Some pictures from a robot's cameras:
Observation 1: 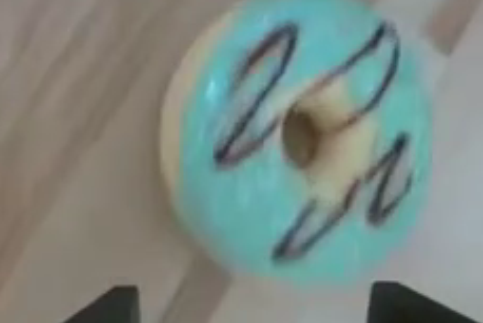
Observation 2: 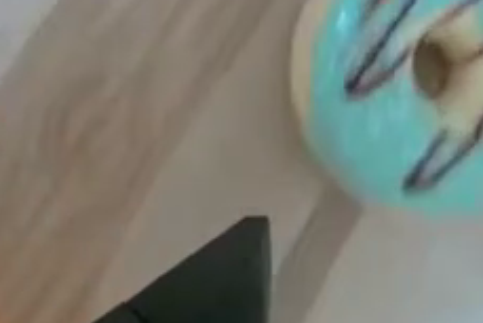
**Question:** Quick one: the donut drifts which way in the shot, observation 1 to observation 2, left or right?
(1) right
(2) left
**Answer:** 1

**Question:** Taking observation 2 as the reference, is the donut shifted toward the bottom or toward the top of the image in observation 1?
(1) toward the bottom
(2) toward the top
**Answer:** 1

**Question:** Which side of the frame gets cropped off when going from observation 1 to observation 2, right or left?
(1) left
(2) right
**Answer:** 2

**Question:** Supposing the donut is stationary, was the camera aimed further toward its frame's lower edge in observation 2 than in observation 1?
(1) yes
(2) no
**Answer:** 1

